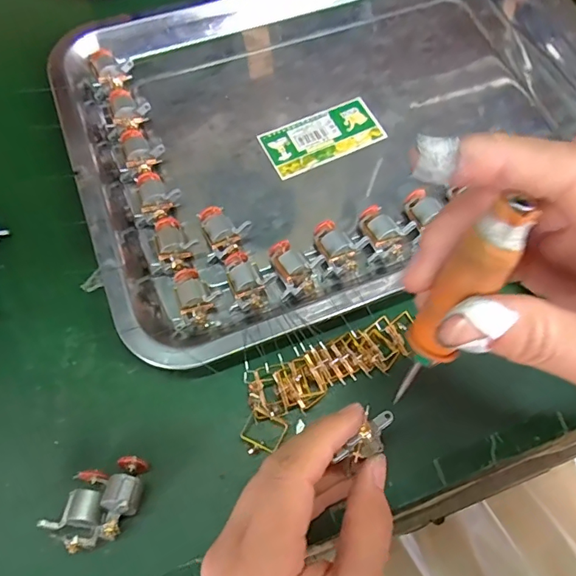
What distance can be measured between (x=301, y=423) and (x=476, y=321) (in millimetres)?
139

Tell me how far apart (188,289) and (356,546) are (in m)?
0.154

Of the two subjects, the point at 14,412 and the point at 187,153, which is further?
the point at 187,153

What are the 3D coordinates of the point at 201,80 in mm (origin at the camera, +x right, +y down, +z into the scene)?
(-61, -147, 347)

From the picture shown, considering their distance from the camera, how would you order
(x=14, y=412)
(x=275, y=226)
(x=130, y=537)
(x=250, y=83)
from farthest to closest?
1. (x=250, y=83)
2. (x=275, y=226)
3. (x=14, y=412)
4. (x=130, y=537)

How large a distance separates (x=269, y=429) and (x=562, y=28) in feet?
1.170

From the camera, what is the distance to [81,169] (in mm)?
296

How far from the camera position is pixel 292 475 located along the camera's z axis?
6.88 inches

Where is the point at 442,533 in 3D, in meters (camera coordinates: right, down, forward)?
(0.131, 0.207, 0.391)

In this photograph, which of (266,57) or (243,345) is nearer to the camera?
(243,345)

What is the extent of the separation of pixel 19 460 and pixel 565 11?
475 millimetres

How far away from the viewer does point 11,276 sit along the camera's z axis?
0.954 ft

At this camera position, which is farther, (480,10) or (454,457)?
(480,10)

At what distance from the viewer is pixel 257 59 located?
1.160 ft

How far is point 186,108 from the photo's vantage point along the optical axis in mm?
335

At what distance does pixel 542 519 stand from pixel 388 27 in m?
0.395

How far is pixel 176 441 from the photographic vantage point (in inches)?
9.63

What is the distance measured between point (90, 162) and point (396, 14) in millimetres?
255

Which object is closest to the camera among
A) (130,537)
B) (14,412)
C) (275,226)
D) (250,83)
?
(130,537)

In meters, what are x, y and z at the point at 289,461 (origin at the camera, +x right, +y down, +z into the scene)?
(0.001, 0.066, 0.178)

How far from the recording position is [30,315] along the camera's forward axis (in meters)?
0.278

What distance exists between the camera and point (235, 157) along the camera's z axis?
31.8 cm

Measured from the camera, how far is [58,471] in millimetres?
241
